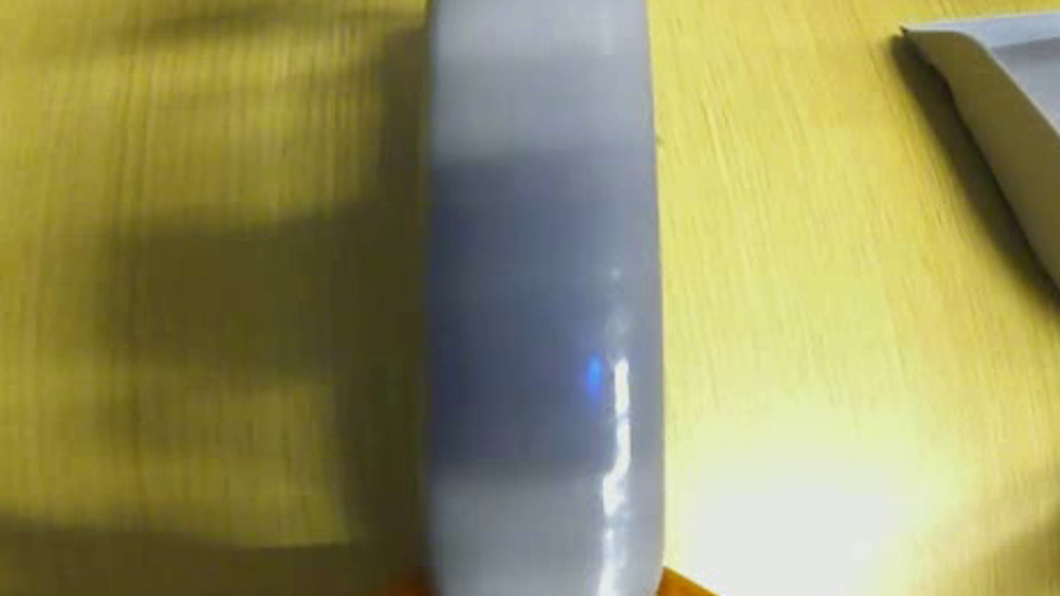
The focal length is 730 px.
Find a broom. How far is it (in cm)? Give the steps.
Position in the image: (544, 289)
Opposite edges: (425, 469), (664, 469)
Size in the image = 664 - 425 = 239 px
True size ~ 3.8 cm
Depth = focal length * true size / size in the image = 730 * 3.8 / 239 = 11.6 cm
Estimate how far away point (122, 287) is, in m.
0.17
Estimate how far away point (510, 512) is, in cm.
10.4
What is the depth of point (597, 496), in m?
0.10
